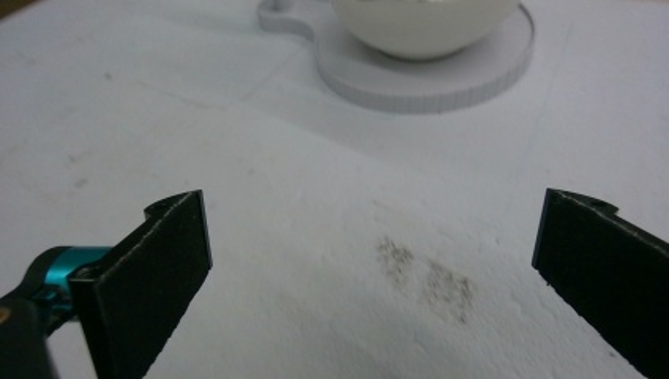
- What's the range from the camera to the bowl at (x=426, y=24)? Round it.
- 0.20 metres from the camera.
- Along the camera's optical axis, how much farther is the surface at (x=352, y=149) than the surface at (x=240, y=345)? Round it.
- Around 0.07 metres deeper.
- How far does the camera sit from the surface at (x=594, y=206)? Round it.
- Estimated at 0.08 metres.
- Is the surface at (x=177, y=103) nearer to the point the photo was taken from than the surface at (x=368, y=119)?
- Nope.
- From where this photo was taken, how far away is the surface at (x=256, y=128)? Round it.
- Looks like 0.25 metres.
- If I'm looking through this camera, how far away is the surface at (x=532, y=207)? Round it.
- Looks like 0.18 metres.
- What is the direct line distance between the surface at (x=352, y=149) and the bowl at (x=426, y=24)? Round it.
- Estimated: 0.09 metres.
